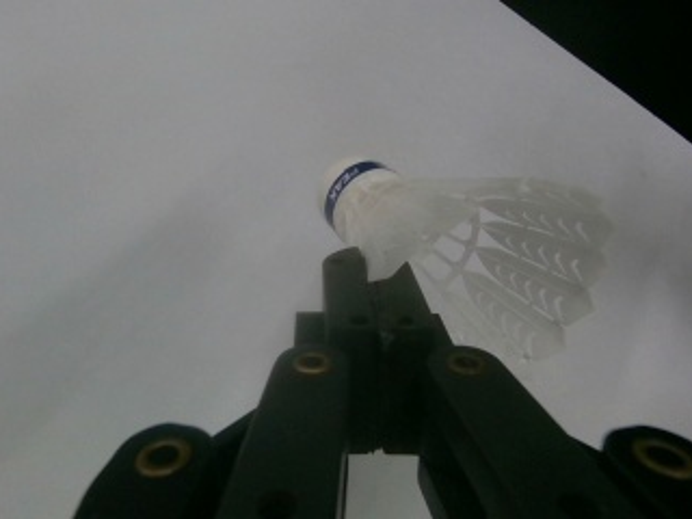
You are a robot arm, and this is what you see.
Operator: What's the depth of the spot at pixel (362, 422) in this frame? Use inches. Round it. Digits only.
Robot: 3
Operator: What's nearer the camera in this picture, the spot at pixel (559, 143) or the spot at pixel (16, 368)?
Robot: spot at pixel (16, 368)
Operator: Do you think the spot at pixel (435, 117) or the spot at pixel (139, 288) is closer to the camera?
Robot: spot at pixel (139, 288)
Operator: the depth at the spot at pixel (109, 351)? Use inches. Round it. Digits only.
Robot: 7
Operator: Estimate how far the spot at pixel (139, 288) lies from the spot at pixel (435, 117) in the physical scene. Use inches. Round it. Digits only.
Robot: 8
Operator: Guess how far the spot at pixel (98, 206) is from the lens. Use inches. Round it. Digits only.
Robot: 8
